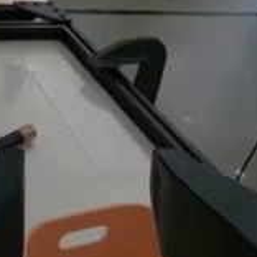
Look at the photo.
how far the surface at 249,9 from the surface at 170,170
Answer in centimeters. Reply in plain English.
Straight-line distance, the surface at 249,9 to the surface at 170,170: 398.3 cm.

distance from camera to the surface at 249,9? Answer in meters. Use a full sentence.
Seen from the camera, the surface at 249,9 lies at a depth of 3.900 m.

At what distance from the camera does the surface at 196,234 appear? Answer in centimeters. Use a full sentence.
From the viewpoint of this photo, the surface at 196,234 is 8.8 cm away.

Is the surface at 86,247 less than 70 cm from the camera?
Yes.

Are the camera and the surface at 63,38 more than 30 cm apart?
Yes.

